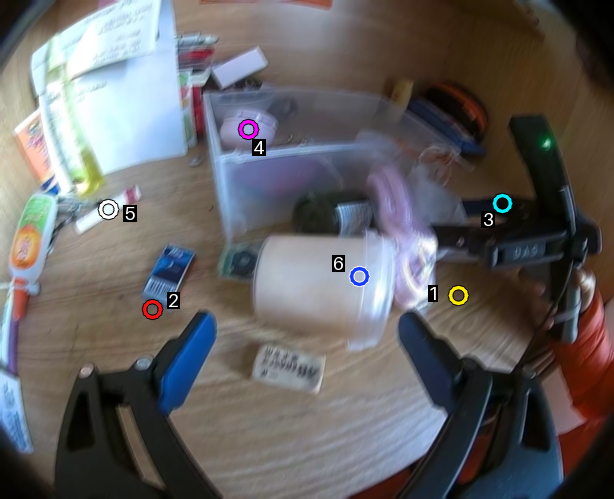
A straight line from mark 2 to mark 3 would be 33.4 cm long.
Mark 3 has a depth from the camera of 18.4 cm.
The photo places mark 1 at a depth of 18.1 cm.
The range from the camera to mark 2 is 13.8 cm.
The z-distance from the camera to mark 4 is 20.7 cm.
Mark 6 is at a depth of 10.4 cm.
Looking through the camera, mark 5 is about 17.2 cm away.
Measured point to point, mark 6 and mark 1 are 14.2 cm apart.
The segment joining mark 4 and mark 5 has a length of 16.7 cm.
